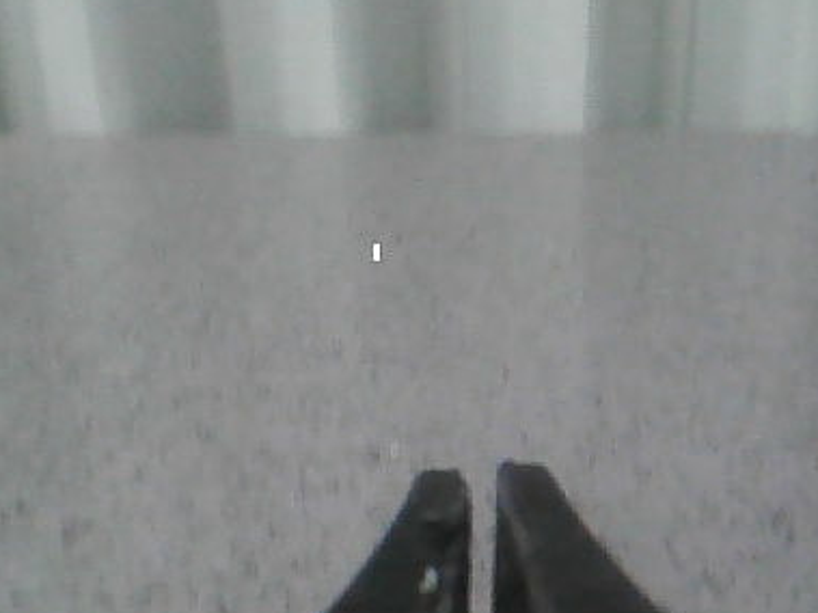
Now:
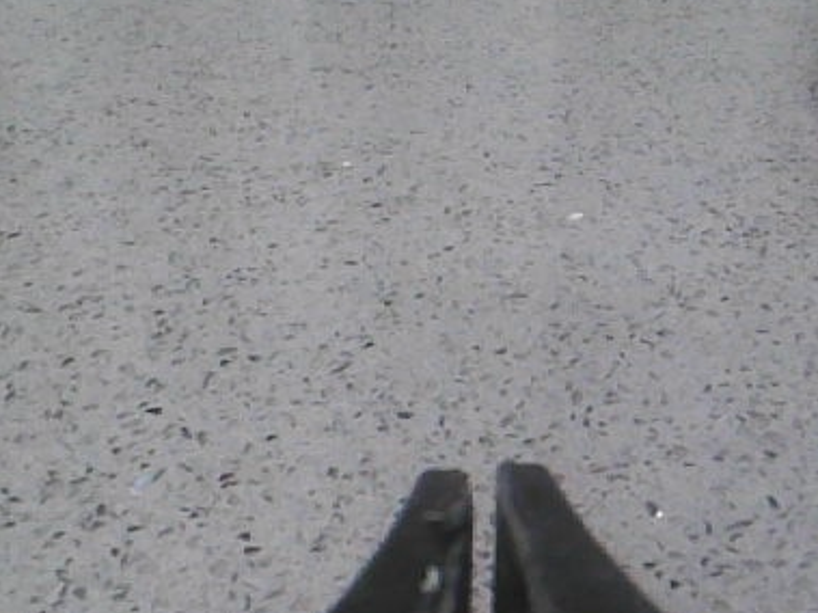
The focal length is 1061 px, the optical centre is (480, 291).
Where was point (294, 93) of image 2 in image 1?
[344, 381]
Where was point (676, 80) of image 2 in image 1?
[698, 365]
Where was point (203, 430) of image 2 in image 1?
out of view
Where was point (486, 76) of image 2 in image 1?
[521, 362]
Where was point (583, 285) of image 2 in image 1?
hidden
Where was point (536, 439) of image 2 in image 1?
out of view
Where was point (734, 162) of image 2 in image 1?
[757, 448]
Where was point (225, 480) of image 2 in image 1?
out of view
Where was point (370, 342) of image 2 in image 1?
out of view
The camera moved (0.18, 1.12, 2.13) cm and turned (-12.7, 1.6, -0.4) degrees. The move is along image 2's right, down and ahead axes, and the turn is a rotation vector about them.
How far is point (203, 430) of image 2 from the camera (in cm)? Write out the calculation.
Same point in image 1: out of view, so can't triangulate
Depth ≈ 19.2 cm
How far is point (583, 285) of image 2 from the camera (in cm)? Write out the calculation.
Same point in image 1: hidden, so can't triangulate
Depth ≈ 23.1 cm
